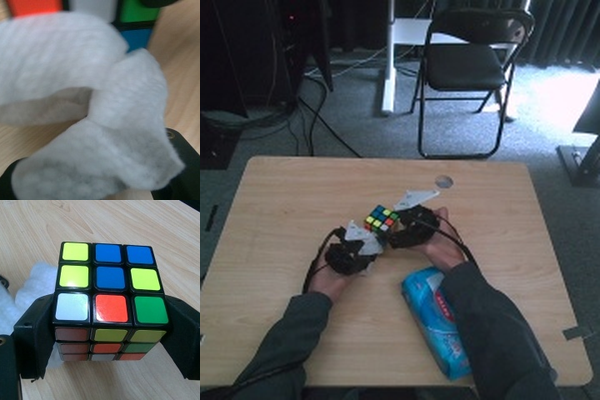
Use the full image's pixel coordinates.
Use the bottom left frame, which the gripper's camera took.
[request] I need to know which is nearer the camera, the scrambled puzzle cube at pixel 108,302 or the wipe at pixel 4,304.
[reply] The scrambled puzzle cube
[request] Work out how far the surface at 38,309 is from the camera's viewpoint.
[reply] 71 mm
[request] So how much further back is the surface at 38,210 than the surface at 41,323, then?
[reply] 243 mm
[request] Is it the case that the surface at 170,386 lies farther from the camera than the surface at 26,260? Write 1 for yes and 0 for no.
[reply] 0
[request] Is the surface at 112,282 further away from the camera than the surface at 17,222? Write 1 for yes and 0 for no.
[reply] 0
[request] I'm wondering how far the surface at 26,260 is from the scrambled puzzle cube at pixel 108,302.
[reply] 198 mm
